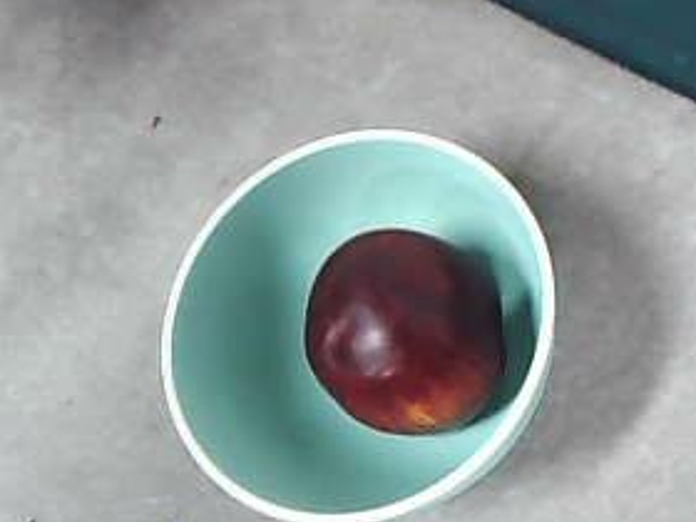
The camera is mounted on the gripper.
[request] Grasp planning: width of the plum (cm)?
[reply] 5.7 centimeters
